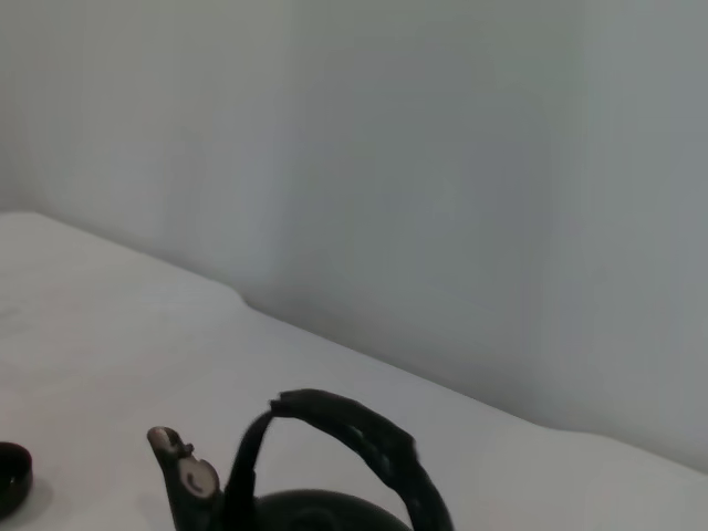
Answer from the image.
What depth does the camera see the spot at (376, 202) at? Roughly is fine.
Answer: Approximately 604 mm
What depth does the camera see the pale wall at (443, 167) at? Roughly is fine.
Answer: Approximately 558 mm
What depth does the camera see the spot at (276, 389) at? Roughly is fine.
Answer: Approximately 544 mm
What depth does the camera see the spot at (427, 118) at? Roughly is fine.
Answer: Approximately 553 mm
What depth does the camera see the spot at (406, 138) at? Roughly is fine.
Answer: Approximately 569 mm
